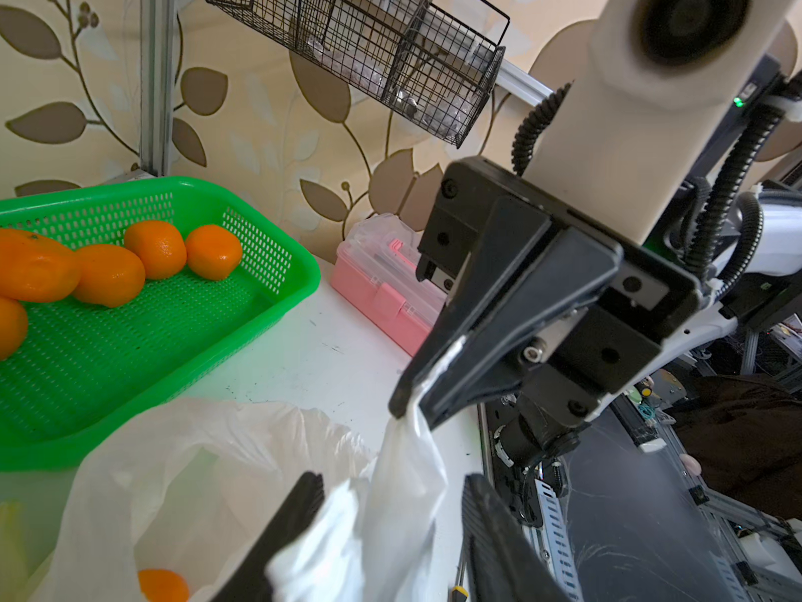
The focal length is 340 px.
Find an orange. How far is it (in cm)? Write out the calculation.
Pixel: (23, 266)
Endpoints: (16, 299), (31, 232)
Apparent size = sqrt((31 - 16)**2 + (299 - 232)**2) = 69 px
Actual size ~ 6.3 cm
Depth = focal length * actual size / apparent size = 340 * 6.3 / 69 = 31.0 cm
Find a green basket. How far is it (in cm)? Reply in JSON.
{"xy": [20, 415], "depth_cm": 30.7}
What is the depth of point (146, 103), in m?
0.592
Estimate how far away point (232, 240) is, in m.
0.500
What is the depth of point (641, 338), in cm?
12.5
